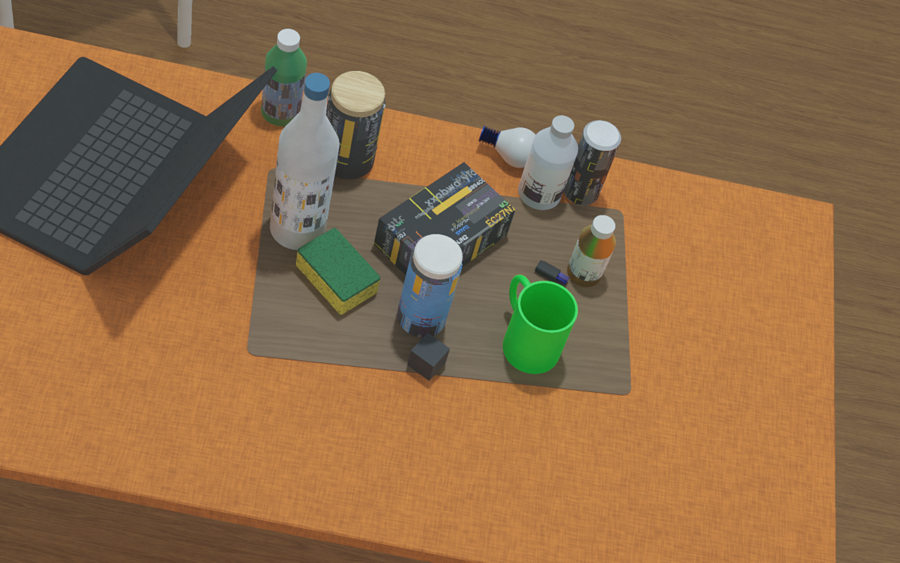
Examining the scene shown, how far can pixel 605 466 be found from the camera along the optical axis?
6.472 feet

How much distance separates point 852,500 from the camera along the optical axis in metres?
2.88

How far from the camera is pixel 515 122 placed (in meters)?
3.26

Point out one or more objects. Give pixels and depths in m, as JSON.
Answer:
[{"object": "bulb", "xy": [510, 143], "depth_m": 2.183}]

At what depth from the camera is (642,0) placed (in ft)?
11.55

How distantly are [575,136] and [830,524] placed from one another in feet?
4.73

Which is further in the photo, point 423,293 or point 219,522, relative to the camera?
point 219,522

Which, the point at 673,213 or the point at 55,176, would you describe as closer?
the point at 55,176

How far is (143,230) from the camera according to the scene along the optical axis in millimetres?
1858

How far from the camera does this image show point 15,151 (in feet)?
6.83

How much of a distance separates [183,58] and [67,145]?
1.14m

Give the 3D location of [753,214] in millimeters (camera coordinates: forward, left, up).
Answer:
(2246, -443, 98)

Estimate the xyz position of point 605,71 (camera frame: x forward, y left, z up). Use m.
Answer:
(3.380, -0.342, 0.461)

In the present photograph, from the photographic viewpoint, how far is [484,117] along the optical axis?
3.25 m

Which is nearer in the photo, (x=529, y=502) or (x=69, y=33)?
(x=529, y=502)

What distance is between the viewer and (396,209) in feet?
6.78

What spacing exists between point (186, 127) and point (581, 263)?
0.58 metres

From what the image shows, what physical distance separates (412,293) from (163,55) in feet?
4.74
